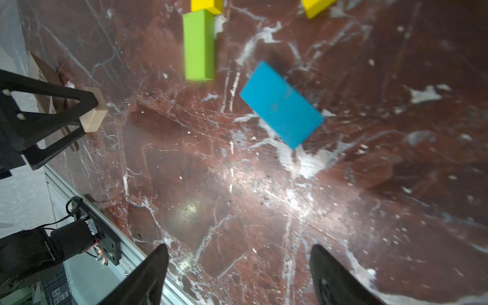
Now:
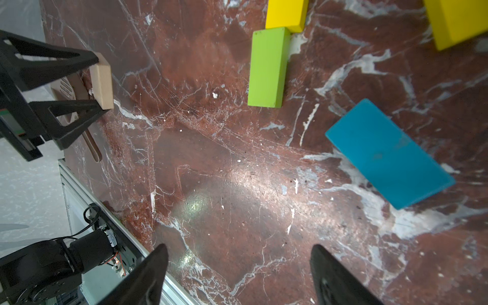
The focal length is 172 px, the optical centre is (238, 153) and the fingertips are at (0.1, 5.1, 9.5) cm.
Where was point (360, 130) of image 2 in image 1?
[262, 88]
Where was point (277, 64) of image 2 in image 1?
[203, 41]
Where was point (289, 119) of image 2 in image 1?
[220, 88]
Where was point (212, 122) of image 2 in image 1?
[165, 100]
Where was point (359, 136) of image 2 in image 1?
[262, 93]
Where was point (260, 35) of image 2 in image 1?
[188, 17]
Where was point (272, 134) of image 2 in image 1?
[210, 103]
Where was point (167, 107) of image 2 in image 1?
[130, 92]
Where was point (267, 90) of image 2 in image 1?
[198, 65]
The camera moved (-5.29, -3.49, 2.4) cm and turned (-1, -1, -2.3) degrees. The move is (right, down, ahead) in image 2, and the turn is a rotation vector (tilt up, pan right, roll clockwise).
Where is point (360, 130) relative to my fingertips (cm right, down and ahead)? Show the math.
In image 1: (262, 88)
Lens distortion: small
With the camera's turn undone = (262, 88) rotated by (1, 1, 2.3) degrees = (268, 85)
Parallax in x = 268 - 360 = -92 px
Pixels from centre = 268 - 238 = 30 px
Depth = (focal length * move right - pixels from centre * move ahead) / parallax = (172 * (-5.29) - 30 * 2.4) / (-92) = (-909.88 - 72) / (-92) = -981.88 / (-92) = 10.7 cm
Right of the camera = (x - centre x) * depth / focal length = (360 - 238) * 10.7 / 172 = 7.6 cm
Down from the camera = (y - centre y) * depth / focal length = (130 - 153) * 10.7 / 172 = -1.4 cm
From the fingertips = (right, down, depth) - fingertips = (7.6, -1.4, 10.7) - (0.1, 5.1, 9.5) = (7.5, -6.5, 1.2) cm
If I closed now, would that point be between the fingertips? no
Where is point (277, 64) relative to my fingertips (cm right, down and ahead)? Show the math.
In image 1: (203, 41)
Lens distortion: small
With the camera's turn undone = (203, 41) rotated by (1, 1, 2.3) degrees = (210, 36)
Parallax in x = 210 - 277 = -67 px
Pixels from centre = 210 - 238 = -28 px
Depth = (focal length * move right - pixels from centre * move ahead) / parallax = (172 * (-5.29) - (-28) * 2.4) / (-67) = (-909.88 - (-67.2)) / (-67) = -842.68 / (-67) = 12.6 cm
Right of the camera ≈ 2.9 cm
Down from the camera ≈ -6.1 cm
From the fingertips = (right, down, depth) - fingertips = (2.9, -6.1, 12.6) - (0.1, 5.1, 9.5) = (2.8, -11.2, 3.1) cm
If I closed now, would that point be between the fingertips? no
